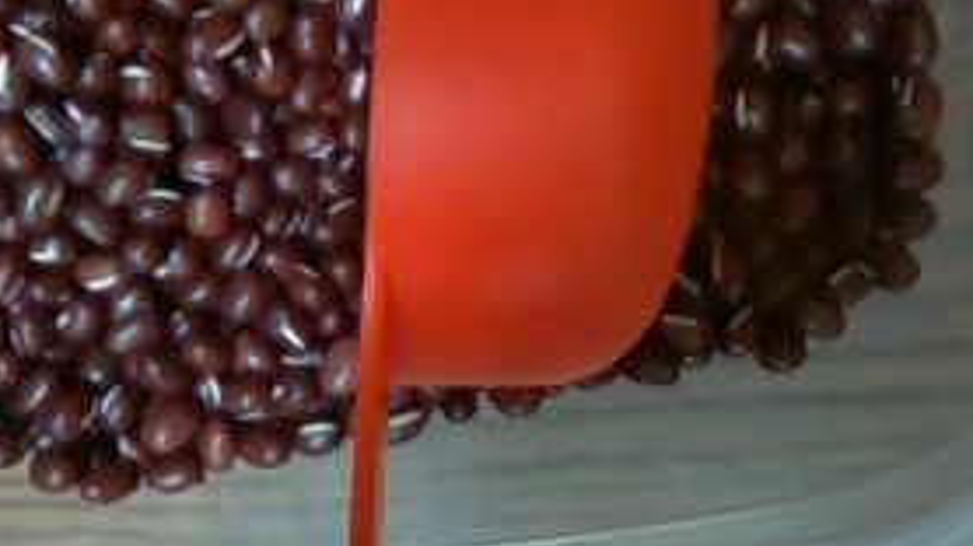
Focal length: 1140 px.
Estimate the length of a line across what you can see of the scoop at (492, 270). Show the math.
Real size ≈ 2.8 cm
Opposite edges: (366, 260), (666, 286)
Size in the image = √((666 - 366)² + (286 - 260)²) = 301 px
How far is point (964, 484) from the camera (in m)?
0.18
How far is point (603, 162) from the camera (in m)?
0.10
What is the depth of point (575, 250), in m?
0.10
